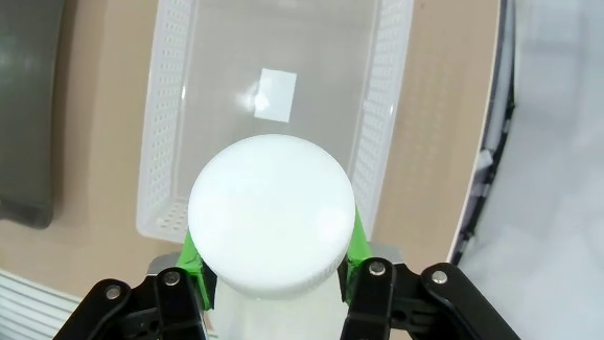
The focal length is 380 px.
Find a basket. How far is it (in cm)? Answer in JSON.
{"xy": [175, 65], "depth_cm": 35.1}
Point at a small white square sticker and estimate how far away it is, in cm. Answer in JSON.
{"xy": [276, 92], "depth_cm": 38.2}
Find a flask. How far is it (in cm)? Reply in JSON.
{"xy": [272, 210], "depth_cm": 11.1}
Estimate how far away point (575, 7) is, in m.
0.848
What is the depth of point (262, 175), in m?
0.117
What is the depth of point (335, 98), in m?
0.381
